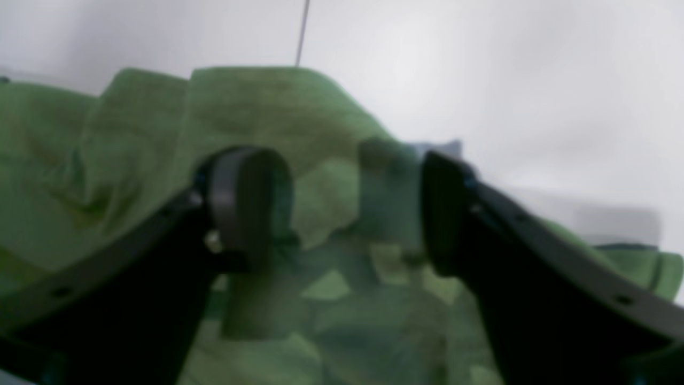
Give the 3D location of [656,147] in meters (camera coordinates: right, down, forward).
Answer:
(0.118, -0.017, 0.109)

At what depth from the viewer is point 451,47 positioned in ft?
0.37

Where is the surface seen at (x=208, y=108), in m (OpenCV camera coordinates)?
(-0.054, -0.034, 0.116)

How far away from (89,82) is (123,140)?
1.94 inches

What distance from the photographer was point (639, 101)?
10.6 centimetres

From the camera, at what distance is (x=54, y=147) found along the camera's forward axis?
132 mm

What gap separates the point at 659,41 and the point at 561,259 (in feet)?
0.34

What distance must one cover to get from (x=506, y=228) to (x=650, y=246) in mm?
98

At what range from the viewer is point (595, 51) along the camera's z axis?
0.10m

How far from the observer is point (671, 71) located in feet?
0.33

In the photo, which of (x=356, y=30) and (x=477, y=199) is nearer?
(x=477, y=199)

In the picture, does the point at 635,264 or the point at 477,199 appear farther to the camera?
the point at 635,264

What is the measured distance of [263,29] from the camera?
125 millimetres

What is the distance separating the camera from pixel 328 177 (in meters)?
0.11

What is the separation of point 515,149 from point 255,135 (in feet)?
0.34

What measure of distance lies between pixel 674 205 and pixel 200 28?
21.0cm

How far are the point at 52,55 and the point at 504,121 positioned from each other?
0.22m

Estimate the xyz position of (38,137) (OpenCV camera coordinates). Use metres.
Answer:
(-0.139, -0.025, 0.131)

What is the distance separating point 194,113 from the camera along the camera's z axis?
0.386 ft

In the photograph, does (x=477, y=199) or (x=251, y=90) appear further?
(x=251, y=90)

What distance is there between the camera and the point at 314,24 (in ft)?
0.40
